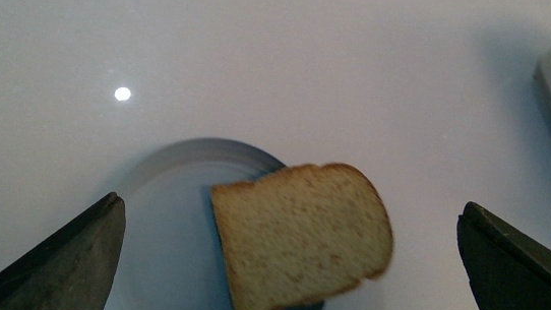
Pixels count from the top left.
1. the bread, width
13.7 centimeters
2. what depth is the bread at
32.5 centimeters
3. i need the depth for the plate
32.3 centimeters
